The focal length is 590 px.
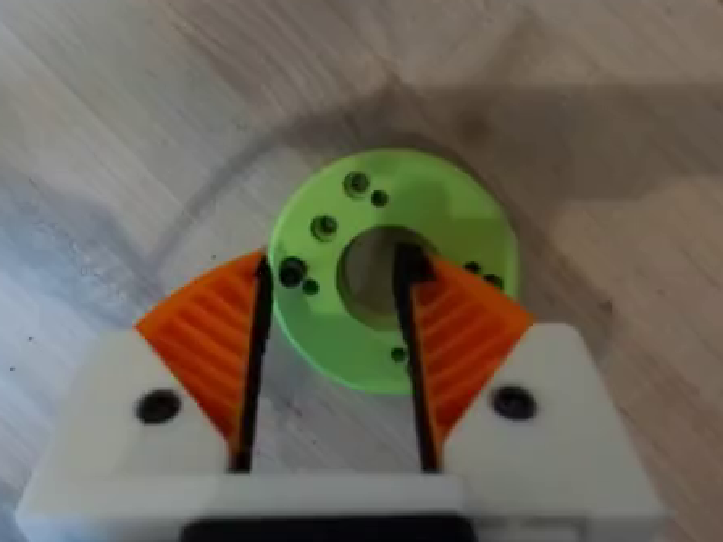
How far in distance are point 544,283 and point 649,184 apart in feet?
0.164

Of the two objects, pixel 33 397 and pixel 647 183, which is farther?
pixel 33 397

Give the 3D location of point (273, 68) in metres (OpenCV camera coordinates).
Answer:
(-0.033, -0.075, 0.215)

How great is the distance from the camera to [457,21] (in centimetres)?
21.0

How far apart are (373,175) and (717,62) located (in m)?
0.123

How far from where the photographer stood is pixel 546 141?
0.216m

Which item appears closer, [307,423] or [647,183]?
[647,183]

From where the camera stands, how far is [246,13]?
212mm

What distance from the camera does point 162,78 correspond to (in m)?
0.218

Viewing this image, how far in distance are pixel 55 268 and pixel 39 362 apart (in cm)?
4.2

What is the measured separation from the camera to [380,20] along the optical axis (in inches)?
8.30

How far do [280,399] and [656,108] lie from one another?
0.176 metres

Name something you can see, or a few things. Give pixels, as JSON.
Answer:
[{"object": "lime-green holed disc", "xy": [386, 268]}]

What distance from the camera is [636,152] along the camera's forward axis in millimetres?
216

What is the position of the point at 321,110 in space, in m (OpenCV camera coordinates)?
(-0.015, -0.060, 0.217)

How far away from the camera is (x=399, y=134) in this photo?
218 mm

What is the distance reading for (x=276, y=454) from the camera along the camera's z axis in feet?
0.799
